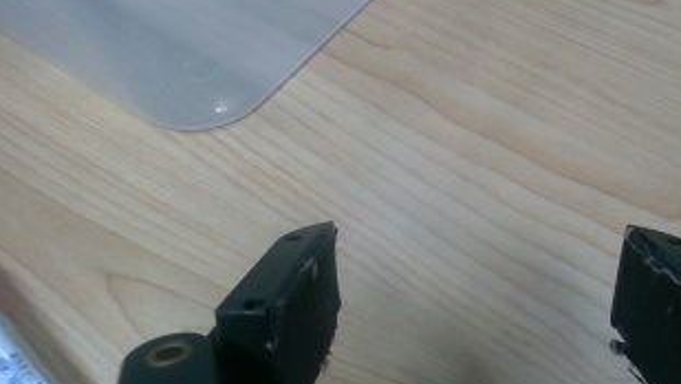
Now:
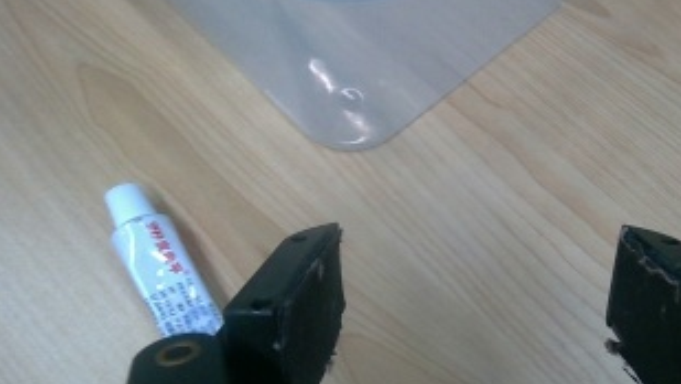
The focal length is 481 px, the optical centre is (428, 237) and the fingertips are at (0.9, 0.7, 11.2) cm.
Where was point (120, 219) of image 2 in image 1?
out of view
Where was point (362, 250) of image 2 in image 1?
[242, 244]
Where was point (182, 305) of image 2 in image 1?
out of view
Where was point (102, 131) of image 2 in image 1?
out of view
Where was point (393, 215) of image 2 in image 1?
[275, 193]
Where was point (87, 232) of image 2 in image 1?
out of view
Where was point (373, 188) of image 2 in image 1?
[245, 167]
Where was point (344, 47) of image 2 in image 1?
[189, 16]
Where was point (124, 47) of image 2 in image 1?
out of view
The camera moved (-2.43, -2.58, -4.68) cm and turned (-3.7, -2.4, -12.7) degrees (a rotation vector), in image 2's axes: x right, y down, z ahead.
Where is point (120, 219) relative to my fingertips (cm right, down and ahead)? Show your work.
Match in image 1: out of view, so can't triangulate
Estimated depth ≈ 17.8 cm
Right of the camera = (x − centre x) × depth ÷ focal length = (120 − 428) × 17.8 ÷ 481 = -11.4 cm
Down from the camera = (y − centre y) × depth ÷ focal length = (219 − 237) × 17.8 ÷ 481 = -0.7 cm
Offset = (right, down, depth) − fingertips = (-11.4, -0.7, 17.8) − (0.9, 0.7, 11.2) = (-12.3, -1.4, 6.6) cm
Between the fingers? no
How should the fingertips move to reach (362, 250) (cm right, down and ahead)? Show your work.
Match in image 1: (242, 244)
Lens distortion: small
Without the rotation = (242, 244) rotated by (3.7, 2.4, 12.7) degrees = (270, 175)
Disparity in x = 270 − 362 = -92 px
Pixels from centre = 270 − 428 = -158 px
Depth = (focal length × move right − pixels from centre × move ahead) ÷ disparity = (481 × (-2.43) − (-158) × (-4.68)) ÷ (-92) = (-1168.83 − 739.44) ÷ (-92) = -1908.27 ÷ (-92) = 20.7 cm
Right of the camera = (x − centre x) × depth ÷ focal length = (362 − 428) × 20.7 ÷ 481 = -2.8 cm
Down from the camera = (y − centre y) × depth ÷ focal length = (250 − 237) × 20.7 ÷ 481 = 0.6 cm
Offset = (right, down, depth) − fingertips = (-2.8, 0.6, 20.7) − (0.9, 0.7, 11.2) = (-3.7, -0.1, 9.5) cm
Between the fingers? no
